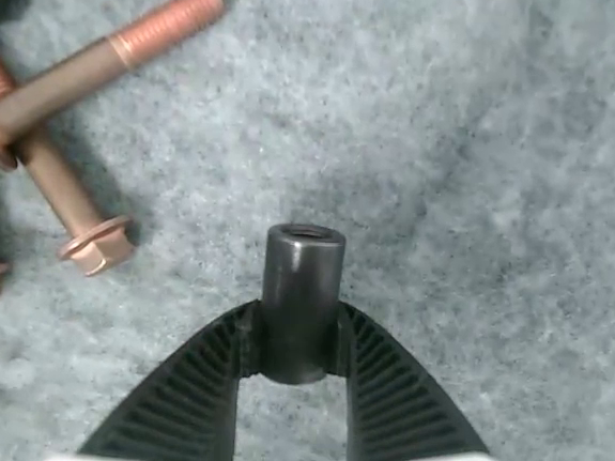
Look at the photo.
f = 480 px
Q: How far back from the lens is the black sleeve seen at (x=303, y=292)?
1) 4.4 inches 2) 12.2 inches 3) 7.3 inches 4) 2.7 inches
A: 1)
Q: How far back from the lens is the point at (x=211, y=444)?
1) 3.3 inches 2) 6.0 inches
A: 1)
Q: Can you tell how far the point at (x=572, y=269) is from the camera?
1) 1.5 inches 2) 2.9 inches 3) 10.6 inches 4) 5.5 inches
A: 4)
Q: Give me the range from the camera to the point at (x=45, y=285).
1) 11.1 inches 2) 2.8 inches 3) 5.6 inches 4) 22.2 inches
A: 3)
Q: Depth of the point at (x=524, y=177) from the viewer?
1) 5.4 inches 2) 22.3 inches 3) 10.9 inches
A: 1)
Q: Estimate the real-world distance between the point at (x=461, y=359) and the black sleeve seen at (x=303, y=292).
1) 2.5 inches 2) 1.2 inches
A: 1)
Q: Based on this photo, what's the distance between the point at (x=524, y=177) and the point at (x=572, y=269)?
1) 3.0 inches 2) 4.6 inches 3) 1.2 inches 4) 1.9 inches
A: 3)
